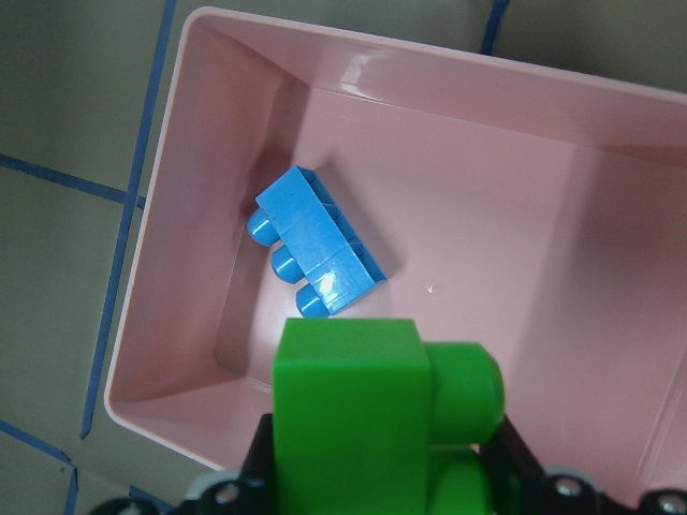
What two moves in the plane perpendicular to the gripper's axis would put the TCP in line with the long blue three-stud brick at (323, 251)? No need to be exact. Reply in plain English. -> To center the long blue three-stud brick at (323, 251) on the tool axis, the gripper moves 3 centimetres to the left and 4 centimetres up.
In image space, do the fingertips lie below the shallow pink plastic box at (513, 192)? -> Yes.
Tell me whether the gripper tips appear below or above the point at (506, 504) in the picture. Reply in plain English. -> The gripper tips appear above the point at (506, 504) in the picture.
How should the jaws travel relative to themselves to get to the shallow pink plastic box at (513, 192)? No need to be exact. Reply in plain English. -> 9 centimetres to the right, 8 centimetres up and 17 centimetres forward to reach the shallow pink plastic box at (513, 192).
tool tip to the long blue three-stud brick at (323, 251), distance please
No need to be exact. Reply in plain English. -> The long blue three-stud brick at (323, 251) is 17 centimetres away.
